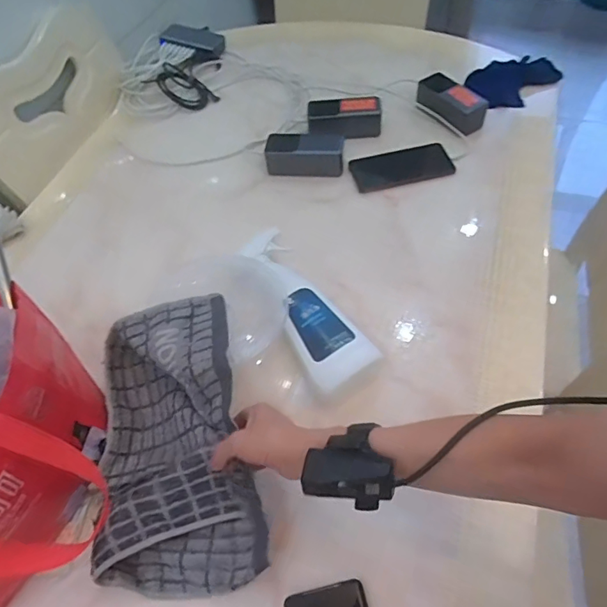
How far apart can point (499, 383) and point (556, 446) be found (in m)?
0.26

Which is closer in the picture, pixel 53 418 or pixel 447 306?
pixel 53 418

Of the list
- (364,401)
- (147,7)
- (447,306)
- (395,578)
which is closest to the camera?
(395,578)

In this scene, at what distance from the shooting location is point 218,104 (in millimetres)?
990

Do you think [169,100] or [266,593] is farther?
[169,100]

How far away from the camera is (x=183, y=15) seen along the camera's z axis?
4.927ft

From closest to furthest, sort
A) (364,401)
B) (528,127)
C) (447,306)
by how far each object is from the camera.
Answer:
(364,401)
(447,306)
(528,127)

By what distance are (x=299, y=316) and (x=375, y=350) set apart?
10.5 centimetres

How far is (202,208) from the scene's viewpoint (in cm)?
80.9

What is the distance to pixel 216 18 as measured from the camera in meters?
1.55

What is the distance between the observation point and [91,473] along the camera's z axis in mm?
450

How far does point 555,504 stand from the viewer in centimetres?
34.6

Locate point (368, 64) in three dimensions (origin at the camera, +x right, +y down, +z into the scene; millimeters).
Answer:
(140, -515, 1037)

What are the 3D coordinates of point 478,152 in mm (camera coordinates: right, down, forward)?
(305, -263, 837)

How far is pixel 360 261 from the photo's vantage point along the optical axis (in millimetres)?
710

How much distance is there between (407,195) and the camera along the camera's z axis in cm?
79.2

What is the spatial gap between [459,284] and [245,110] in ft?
1.92

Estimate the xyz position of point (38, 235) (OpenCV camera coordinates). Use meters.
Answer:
(-0.441, -0.113, 0.798)

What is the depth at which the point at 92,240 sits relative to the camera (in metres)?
0.80

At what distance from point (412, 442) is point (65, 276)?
1.989 ft

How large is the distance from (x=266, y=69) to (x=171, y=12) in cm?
69.0

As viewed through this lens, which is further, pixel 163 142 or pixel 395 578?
pixel 163 142

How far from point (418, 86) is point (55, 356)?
762mm
